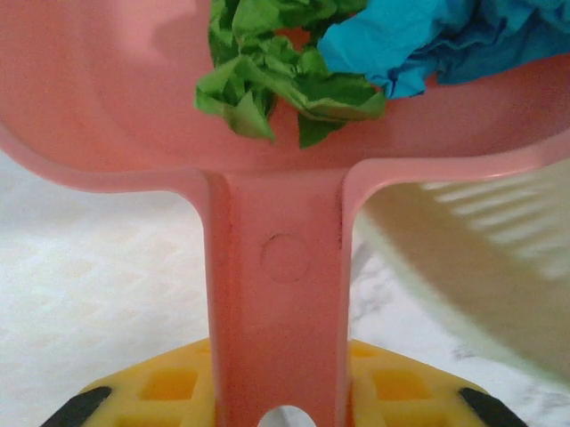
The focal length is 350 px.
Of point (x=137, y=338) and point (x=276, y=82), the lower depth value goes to point (x=276, y=82).
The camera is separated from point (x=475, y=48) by 9.6 cm.
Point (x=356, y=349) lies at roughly 7.8 cm from the camera.
